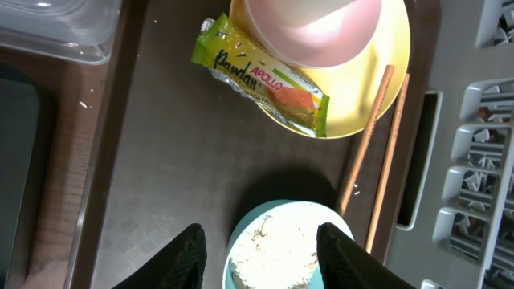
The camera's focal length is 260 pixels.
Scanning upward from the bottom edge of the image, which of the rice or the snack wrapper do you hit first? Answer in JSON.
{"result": "the rice"}
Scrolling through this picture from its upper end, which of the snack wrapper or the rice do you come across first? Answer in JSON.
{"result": "the snack wrapper"}
